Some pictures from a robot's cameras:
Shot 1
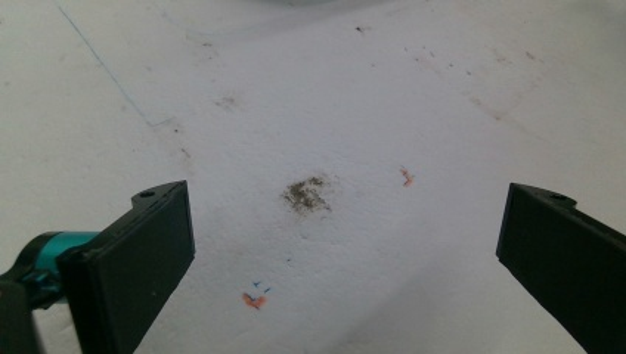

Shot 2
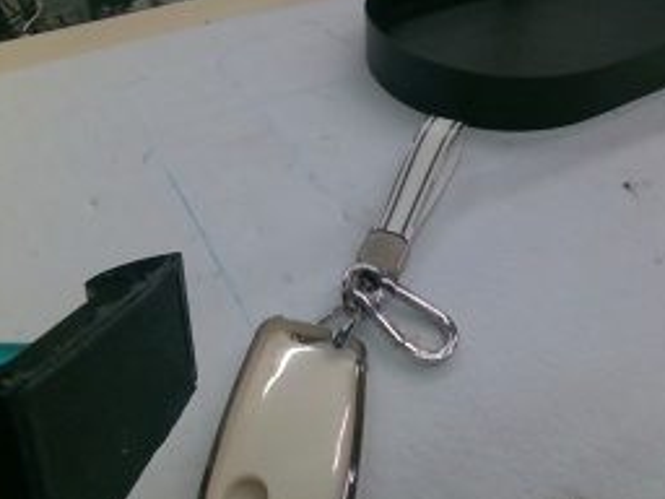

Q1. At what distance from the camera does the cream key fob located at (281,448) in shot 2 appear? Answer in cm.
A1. 15.6 centimeters

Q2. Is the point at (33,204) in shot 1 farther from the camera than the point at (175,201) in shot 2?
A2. No

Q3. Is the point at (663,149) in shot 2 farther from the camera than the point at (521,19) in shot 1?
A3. No

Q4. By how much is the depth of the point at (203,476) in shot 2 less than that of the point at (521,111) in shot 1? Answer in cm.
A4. 6.8 centimeters

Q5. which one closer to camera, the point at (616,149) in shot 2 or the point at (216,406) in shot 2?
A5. The point at (216,406) in shot 2

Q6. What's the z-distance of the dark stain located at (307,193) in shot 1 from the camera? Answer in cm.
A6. 15.7 centimeters

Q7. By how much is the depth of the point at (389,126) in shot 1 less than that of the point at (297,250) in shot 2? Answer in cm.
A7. 3.2 centimeters

